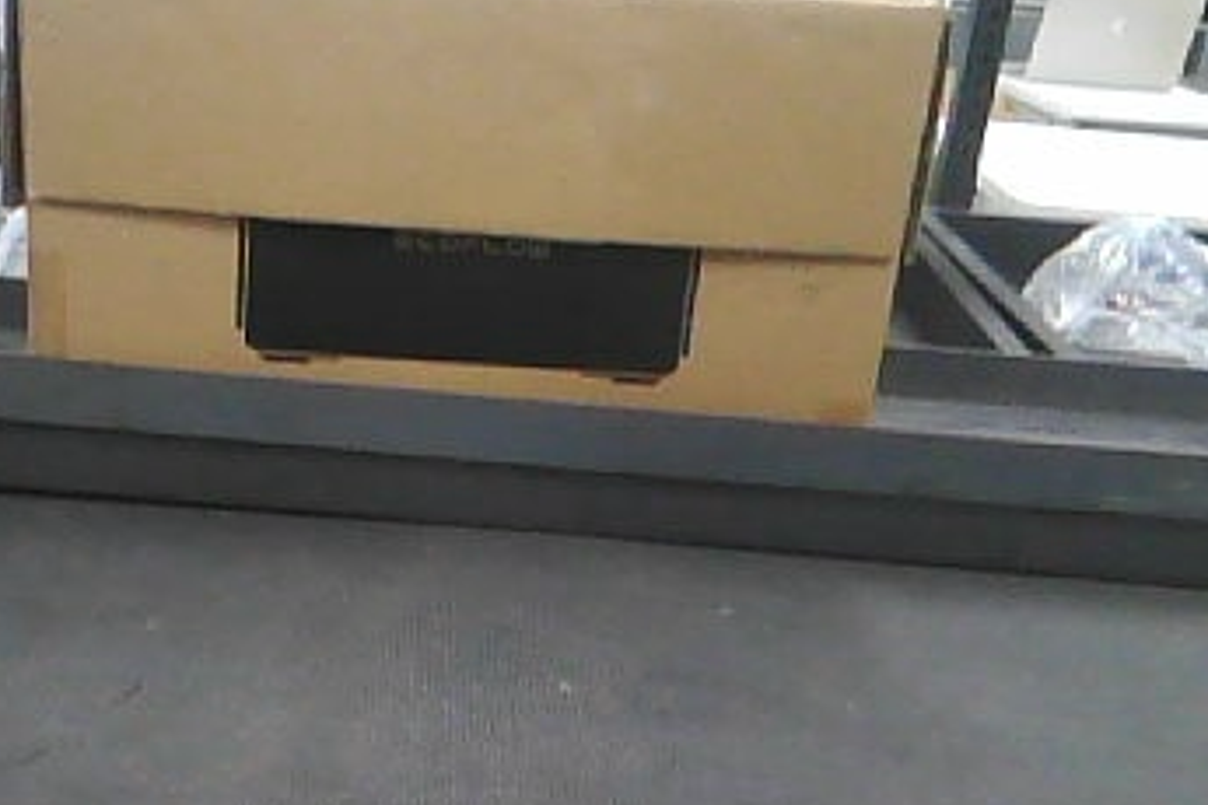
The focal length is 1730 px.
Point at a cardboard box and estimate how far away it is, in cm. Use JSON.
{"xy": [383, 155], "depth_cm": 87.6}
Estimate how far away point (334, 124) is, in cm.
87.0
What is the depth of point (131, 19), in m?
0.849
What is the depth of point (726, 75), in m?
0.867
